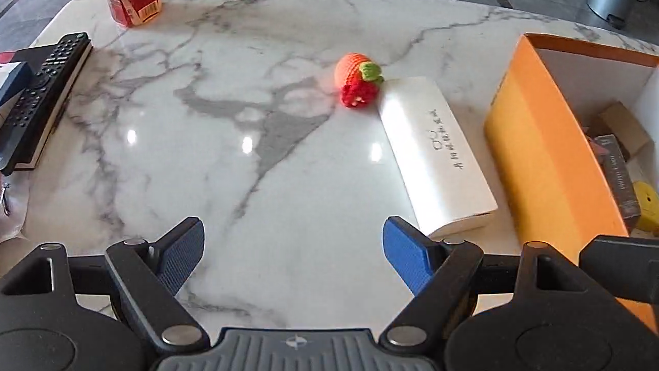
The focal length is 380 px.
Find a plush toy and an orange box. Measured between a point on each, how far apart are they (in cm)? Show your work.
Plush toy: at (358, 77), depth ~ 34.7 cm
Orange box: at (580, 82), depth ~ 29.7 cm
Offset across the image ~ 22.1 cm
Depth offset = 34.7 - 29.7 = 5.0 cm
Straight-line distance = sqrt(offset across the image**2 + depth offset**2) = sqrt(22.1**2 + 5.0**2) = 22.7 cm
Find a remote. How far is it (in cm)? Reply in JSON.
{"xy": [22, 129], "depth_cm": 32.2}
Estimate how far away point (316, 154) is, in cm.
33.5
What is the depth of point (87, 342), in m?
0.054
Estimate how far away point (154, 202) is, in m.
0.302
